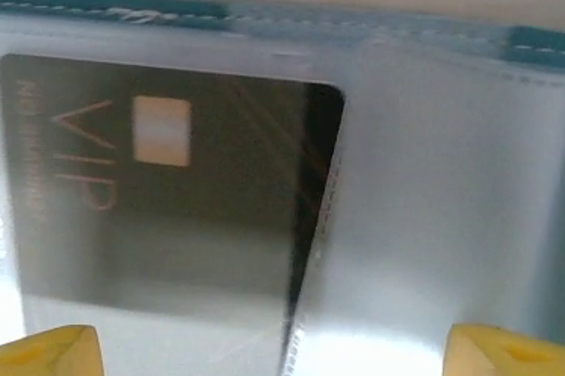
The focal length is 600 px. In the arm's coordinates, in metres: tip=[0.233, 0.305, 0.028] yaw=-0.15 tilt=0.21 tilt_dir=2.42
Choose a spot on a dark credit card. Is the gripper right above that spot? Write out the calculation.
Dark credit card: pixel (165, 197)
Where the gripper would land: (285, 310)
Gap right in the picture ≈ -0.019 m
Gap up in the picture ≈ 0.021 m
Picture right, in the arm's axes = (cos(yaw), sin(yaw)) = (cos(-0.15), sin(-0.15)) = (0.989, -0.149)
Picture up, in the arm's axes = (-sin(yaw), cos(yaw)) = (0.149, 0.989)
Move = gap right · picture right + gap up · picture up = -0.019 · (0.989, -0.149) + 0.021 · (0.149, 0.989) = (-0.016, 0.024) m
New position = tip + move = (0.233, 0.305) + (-0.016, 0.024) = (0.217, 0.329) m
Length of the move = √((-0.016)² + 0.024²) = 0.029 m
Lined up (within 0.02 m)? 0.029 ≥ 0.02, so no
